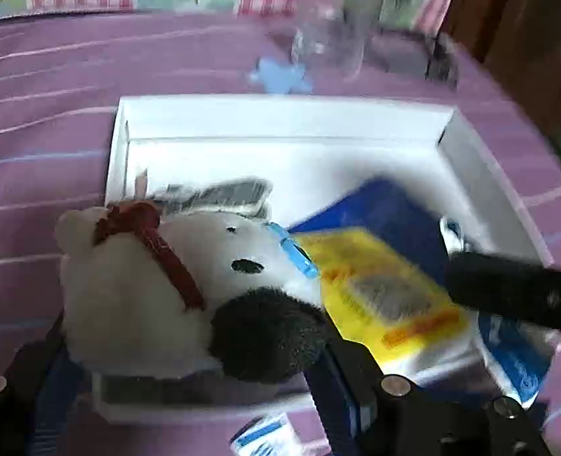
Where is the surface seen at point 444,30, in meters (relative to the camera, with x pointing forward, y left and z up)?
(0.521, -0.260, 0.281)

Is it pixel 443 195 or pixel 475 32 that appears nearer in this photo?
pixel 443 195

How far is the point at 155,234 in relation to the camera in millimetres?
95

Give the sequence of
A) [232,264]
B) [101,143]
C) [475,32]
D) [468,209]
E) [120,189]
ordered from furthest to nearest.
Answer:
[475,32] > [468,209] > [101,143] > [120,189] > [232,264]

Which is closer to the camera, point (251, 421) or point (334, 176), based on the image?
point (251, 421)

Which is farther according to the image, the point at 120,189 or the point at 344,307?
the point at 120,189

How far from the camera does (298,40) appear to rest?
1.175 feet

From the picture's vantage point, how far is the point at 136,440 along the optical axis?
0.530ft

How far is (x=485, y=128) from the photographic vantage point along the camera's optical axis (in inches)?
14.87

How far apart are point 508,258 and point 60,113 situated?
0.313 m

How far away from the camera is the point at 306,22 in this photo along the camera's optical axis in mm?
337

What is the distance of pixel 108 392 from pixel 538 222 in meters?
0.349

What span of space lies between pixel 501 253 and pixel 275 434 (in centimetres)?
20.3

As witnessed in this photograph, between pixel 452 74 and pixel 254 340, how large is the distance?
16.57 inches

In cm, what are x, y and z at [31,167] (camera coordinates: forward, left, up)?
(24.2, 17.2, 4.1)

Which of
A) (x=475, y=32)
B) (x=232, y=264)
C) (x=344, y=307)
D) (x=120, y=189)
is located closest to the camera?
(x=232, y=264)

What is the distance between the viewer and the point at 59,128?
10.57 inches

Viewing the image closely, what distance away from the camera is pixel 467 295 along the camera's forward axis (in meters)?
0.122

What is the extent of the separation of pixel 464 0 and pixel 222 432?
60.2cm

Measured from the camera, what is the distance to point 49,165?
24.6 centimetres

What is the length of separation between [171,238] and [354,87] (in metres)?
0.324

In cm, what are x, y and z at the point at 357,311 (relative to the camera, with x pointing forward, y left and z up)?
(15.8, -3.1, -3.3)

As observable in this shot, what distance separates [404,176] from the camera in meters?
0.303
